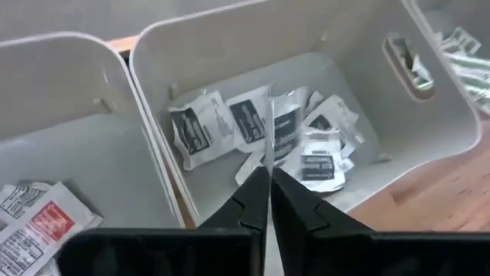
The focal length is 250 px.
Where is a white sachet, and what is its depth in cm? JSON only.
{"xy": [203, 121], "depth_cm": 19.5}
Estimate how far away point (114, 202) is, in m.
0.170
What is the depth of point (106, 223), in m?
0.166
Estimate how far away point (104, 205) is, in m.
0.168
